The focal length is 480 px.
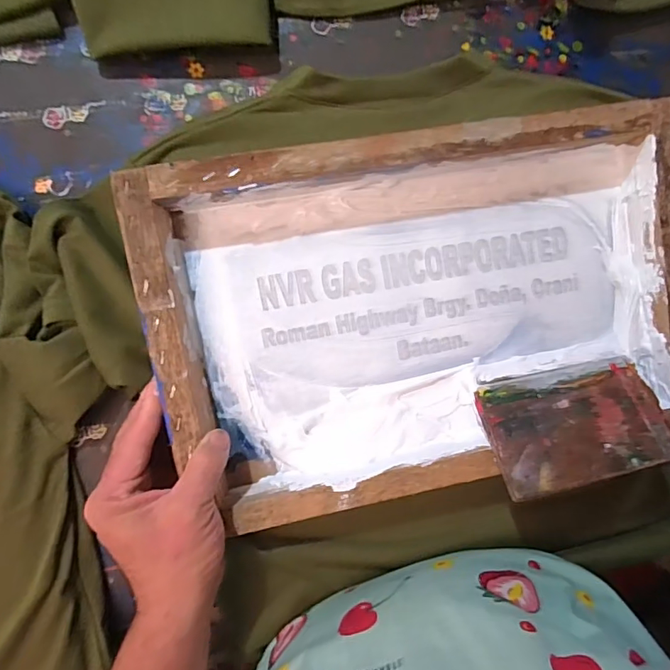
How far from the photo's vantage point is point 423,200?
1.316 ft

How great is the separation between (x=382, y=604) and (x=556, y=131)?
38.3 centimetres

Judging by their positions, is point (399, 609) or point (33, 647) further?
point (33, 647)

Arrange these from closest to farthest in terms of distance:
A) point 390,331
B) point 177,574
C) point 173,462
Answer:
point 177,574
point 173,462
point 390,331

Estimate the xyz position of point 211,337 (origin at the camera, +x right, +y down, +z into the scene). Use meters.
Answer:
(-0.097, 0.003, 0.405)

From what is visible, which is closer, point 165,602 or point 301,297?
point 165,602

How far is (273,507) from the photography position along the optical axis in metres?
0.373

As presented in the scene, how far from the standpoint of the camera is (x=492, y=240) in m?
0.406

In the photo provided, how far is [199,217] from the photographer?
39.9 cm

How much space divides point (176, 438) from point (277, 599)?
173 mm

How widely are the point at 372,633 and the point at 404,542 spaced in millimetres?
104

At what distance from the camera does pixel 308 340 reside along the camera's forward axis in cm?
40.6

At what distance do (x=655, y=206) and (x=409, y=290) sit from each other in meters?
0.213

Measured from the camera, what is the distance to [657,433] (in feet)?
1.165

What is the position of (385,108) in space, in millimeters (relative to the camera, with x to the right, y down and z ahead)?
(44, -186, 400)

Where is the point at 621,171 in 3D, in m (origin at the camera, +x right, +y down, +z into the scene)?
(0.252, -0.142, 0.400)

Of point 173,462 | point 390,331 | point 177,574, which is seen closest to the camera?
point 177,574

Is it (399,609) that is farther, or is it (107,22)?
(107,22)

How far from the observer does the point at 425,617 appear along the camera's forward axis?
32.8cm

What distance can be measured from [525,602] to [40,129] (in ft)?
1.701

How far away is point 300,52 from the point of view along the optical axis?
16.25 inches

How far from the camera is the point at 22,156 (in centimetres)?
41.8

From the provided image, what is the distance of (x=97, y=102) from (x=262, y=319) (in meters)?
0.217
